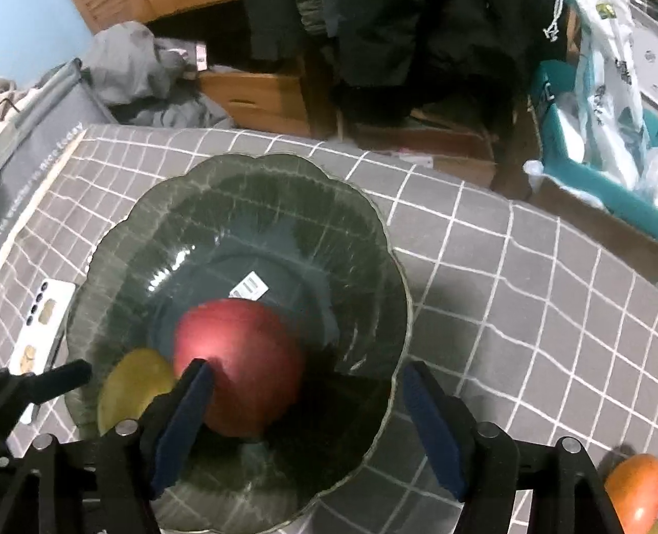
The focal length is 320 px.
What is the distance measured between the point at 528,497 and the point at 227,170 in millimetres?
301

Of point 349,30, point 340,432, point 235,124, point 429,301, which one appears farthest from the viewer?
point 235,124

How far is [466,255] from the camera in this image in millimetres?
189

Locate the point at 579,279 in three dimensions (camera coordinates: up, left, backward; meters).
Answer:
(-0.006, -0.174, -0.168)

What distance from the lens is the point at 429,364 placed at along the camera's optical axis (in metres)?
0.162

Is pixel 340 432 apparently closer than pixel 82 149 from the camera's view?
Yes

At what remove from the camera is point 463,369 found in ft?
0.505

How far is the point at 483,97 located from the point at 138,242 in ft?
2.422

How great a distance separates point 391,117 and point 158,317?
0.628 m

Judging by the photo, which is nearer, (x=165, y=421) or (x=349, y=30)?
(x=165, y=421)

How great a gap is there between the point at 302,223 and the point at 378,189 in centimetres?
6.2

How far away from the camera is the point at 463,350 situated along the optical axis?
16.0cm

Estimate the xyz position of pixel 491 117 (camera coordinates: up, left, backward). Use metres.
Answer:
(0.341, -0.372, -0.590)

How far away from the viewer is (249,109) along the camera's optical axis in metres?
0.728

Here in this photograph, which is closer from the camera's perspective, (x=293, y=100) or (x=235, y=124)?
(x=293, y=100)

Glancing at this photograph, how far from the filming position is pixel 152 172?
28.8cm

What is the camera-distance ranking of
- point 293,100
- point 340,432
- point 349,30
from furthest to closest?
point 293,100 → point 349,30 → point 340,432

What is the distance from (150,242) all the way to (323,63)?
59.3cm

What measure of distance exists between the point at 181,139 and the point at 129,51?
1.548ft

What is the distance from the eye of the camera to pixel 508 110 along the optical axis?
0.490 meters

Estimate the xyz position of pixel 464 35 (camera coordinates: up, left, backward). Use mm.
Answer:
(340, -203, -336)

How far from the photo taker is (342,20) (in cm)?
31.5

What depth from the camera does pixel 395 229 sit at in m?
0.209
